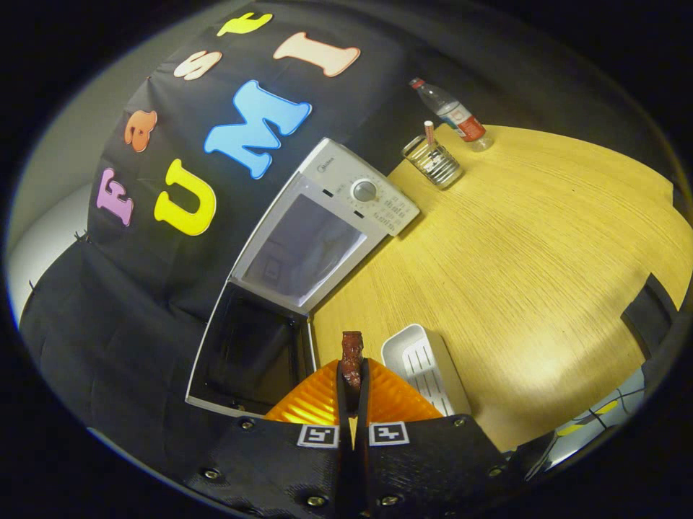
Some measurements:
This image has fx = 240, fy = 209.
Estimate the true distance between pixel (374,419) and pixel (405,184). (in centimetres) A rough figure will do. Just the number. 59
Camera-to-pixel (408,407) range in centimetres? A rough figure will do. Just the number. 8
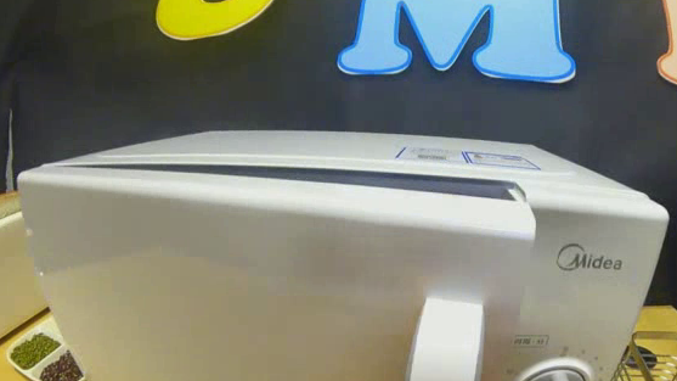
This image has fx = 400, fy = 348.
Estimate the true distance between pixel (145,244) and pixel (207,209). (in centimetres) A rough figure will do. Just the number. 5
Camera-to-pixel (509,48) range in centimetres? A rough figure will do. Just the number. 50
